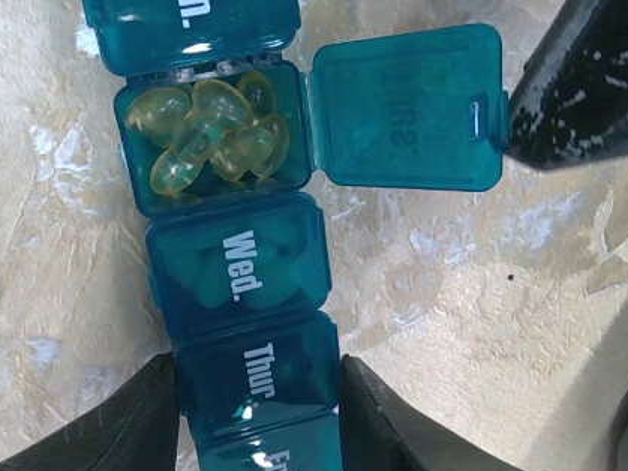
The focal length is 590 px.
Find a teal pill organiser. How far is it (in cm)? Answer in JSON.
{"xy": [185, 6], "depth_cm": 10.8}
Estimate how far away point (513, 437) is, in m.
0.200
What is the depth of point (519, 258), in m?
0.175
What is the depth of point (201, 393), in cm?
13.5
